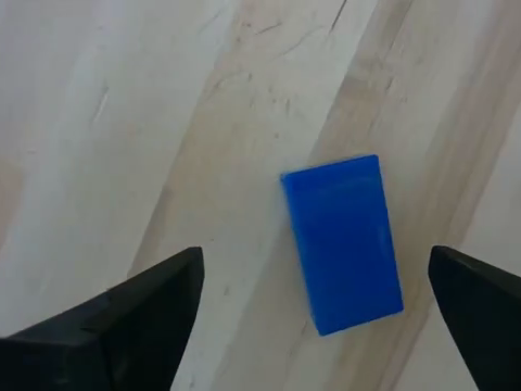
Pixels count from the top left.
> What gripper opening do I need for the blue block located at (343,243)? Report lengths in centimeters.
3.5
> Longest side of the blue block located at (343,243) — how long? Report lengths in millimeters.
60
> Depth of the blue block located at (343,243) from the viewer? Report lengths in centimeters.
12.6
